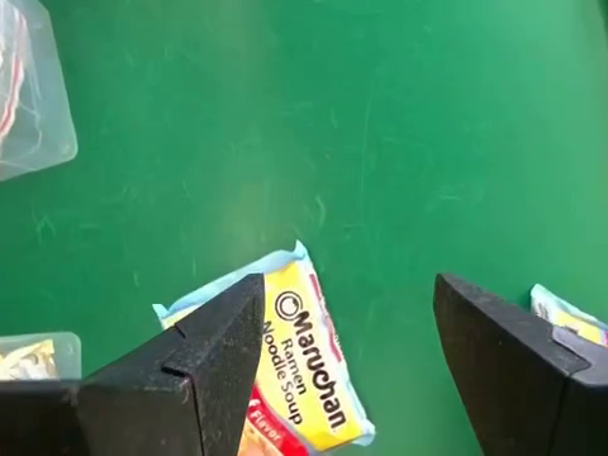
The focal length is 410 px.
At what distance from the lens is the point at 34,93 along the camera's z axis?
12.89 inches

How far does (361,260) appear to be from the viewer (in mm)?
312

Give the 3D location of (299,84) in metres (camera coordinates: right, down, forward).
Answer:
(-0.003, -0.117, 0.336)

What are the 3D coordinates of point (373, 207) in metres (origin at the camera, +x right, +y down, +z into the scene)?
(0.054, -0.016, 0.317)

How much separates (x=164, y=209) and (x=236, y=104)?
0.103 meters

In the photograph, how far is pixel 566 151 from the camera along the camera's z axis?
0.311 metres

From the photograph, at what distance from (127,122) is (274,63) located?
0.130 meters

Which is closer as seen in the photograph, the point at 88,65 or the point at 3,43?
the point at 3,43

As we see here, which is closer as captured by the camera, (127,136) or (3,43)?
(3,43)

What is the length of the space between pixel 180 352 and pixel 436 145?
29.5cm

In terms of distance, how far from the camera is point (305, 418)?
0.878 ft

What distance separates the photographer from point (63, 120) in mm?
344

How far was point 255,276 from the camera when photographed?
104 millimetres

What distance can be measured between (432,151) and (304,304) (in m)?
0.155

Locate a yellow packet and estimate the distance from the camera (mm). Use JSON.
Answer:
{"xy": [297, 367], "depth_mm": 275}

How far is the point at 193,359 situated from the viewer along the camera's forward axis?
64 mm

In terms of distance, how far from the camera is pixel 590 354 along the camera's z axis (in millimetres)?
63
